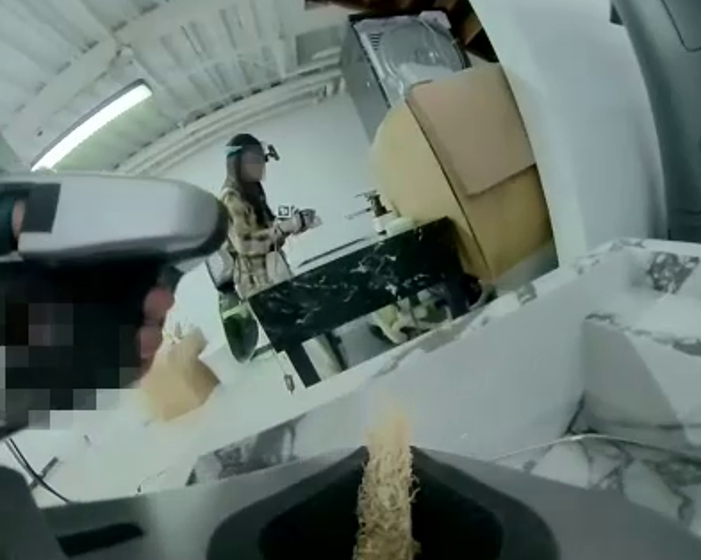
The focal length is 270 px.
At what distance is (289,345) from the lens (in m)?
0.61

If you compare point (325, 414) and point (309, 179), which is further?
point (309, 179)

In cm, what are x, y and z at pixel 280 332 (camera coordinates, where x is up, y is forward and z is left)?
(-11.7, 60.4, 16.0)

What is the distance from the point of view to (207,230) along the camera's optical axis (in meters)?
0.10

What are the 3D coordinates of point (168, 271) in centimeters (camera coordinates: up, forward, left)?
(0.5, 11.1, 8.1)

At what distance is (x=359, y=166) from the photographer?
10.160 ft

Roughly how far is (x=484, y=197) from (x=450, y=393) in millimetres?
504

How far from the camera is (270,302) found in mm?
593

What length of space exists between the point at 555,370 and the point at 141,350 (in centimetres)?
28.1

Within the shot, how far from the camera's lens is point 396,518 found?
0.242ft

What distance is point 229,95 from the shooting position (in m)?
2.67

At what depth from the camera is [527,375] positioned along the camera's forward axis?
17.4cm

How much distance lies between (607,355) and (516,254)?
476 millimetres

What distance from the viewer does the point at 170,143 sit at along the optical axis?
2.67 metres

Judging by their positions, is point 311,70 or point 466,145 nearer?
point 466,145

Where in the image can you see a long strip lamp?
(98,120)

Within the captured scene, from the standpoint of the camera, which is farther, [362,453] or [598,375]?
[598,375]

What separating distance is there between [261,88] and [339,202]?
5.303 ft
